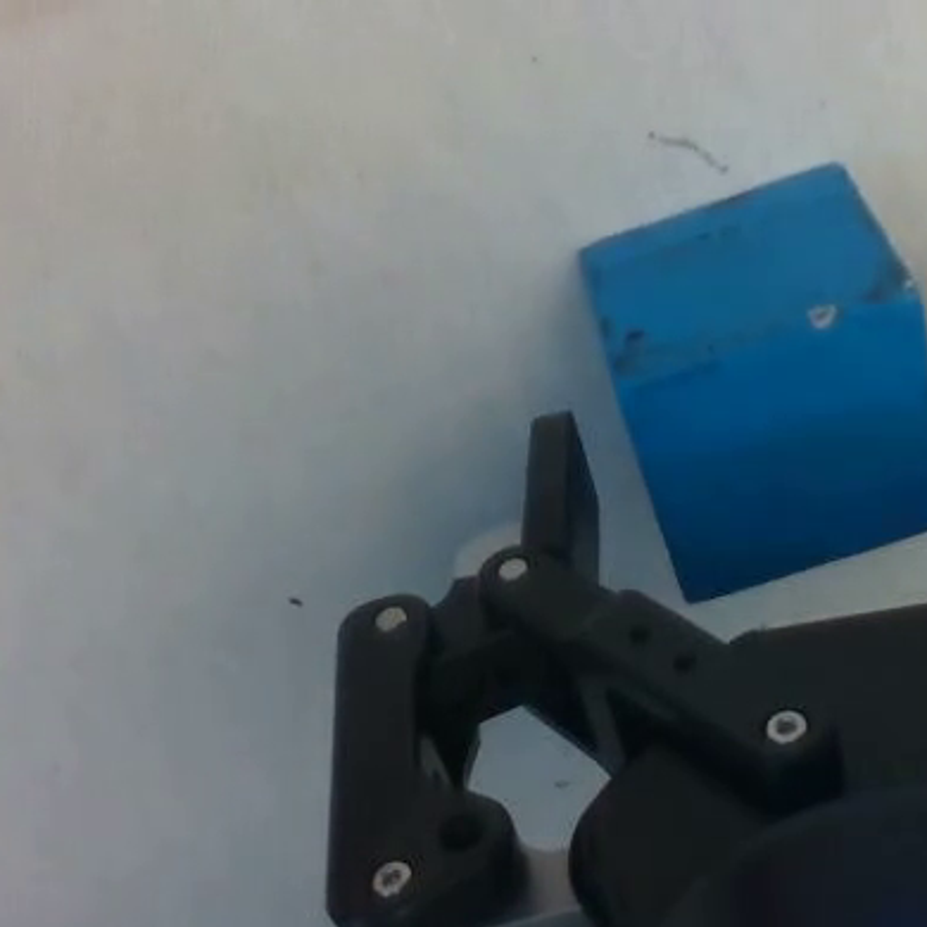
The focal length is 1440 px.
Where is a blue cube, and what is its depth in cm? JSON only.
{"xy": [761, 319], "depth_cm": 22.8}
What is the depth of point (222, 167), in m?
0.241
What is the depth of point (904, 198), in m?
0.266
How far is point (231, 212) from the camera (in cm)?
24.7
